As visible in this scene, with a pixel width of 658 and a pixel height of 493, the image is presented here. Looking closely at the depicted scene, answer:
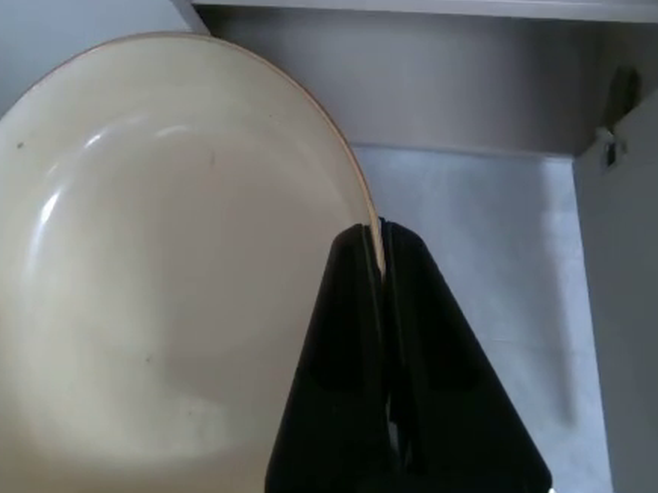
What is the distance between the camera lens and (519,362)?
0.68m

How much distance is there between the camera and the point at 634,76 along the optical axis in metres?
0.48

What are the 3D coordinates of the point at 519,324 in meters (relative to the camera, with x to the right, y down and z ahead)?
(0.269, 0.110, 0.691)

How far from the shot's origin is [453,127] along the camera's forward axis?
65.6 centimetres

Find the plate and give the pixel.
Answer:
(145, 283)

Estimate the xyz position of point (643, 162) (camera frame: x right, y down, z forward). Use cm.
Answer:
(29.7, -7.9, 45.8)

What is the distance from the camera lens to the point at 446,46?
25.77 inches

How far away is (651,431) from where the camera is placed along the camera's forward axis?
46.1 cm

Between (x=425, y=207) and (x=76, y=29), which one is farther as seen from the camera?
(x=425, y=207)

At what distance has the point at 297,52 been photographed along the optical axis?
0.69 metres

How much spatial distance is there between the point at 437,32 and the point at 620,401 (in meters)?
0.50

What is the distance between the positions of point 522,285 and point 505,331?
0.233ft

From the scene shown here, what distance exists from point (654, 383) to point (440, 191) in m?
0.38

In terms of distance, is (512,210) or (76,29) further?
(512,210)

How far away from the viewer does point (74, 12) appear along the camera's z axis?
39.9cm

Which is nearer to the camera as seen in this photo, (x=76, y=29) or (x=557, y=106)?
(x=76, y=29)

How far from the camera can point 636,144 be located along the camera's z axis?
0.47 m

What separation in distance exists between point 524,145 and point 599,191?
0.398ft
